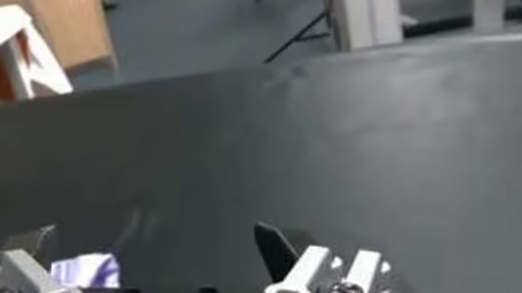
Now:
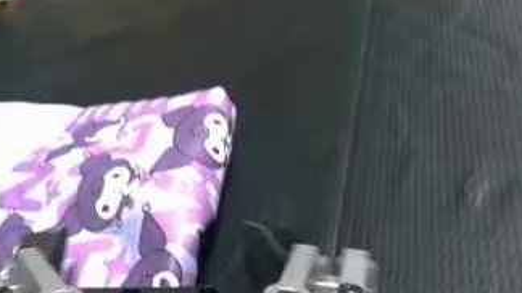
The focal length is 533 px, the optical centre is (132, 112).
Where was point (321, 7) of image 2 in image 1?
[50, 214]
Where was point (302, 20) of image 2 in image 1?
[35, 221]
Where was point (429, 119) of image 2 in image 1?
out of view
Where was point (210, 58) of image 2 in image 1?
out of view
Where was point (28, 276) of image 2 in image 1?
on the gripper
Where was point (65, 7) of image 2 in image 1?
out of view
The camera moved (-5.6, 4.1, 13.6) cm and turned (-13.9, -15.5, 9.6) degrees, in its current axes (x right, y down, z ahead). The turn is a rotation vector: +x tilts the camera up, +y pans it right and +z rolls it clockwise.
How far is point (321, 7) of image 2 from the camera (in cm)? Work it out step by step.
Match in image 1: (50, 214)
Lens distortion: small
Without the rotation = (50, 214) rotated by (13.9, 15.5, -9.6) degrees = (202, 83)
Shift in x = 202 - 321 = -119 px
Pixels from centre = 202 - 132 = 70 px
Depth = (focal length * move right - pixels from centre * move ahead) / shift = (533 * (-5.6) - 70 * 13.6) / (-119) = (-2984.8 - 952) / (-119) = -3936.8 / (-119) = 33.1 cm
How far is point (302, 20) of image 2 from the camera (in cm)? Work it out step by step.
Match in image 1: (35, 221)
Lens distortion: small
Without the rotation = (35, 221) rotated by (13.9, 15.5, -9.6) degrees = (189, 92)
Shift in x = 189 - 302 = -113 px
Pixels from centre = 189 - 132 = 57 px
Depth = (focal length * move right - pixels from centre * move ahead) / shift = (533 * (-5.6) - 57 * 13.6) / (-113) = (-2984.8 - 775.2) / (-113) = -3760 / (-113) = 33.3 cm
